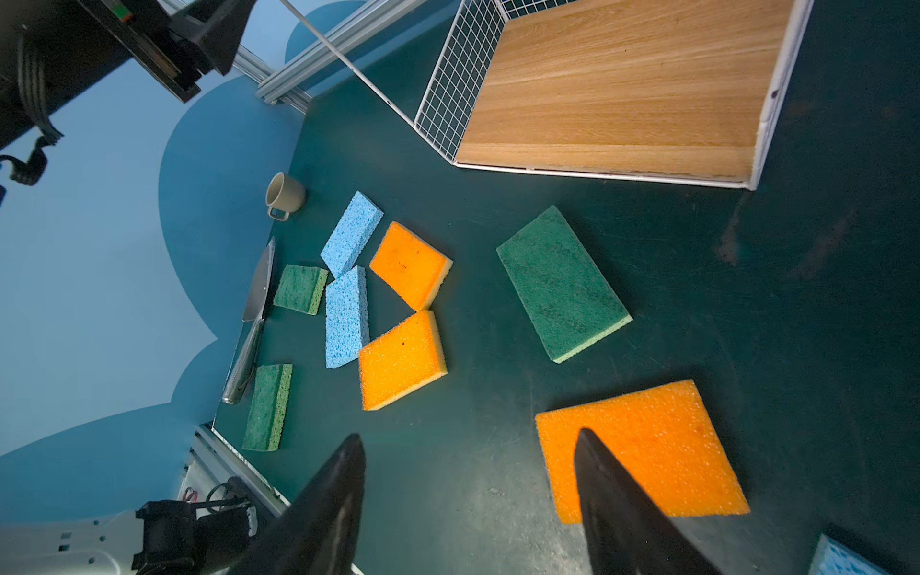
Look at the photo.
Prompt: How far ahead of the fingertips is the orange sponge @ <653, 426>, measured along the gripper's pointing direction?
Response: approx. 9.0 centimetres

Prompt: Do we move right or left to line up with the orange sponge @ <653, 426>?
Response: right

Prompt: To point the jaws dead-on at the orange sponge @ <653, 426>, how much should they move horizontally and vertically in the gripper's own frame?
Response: right 13.0 centimetres, then down 9.8 centimetres

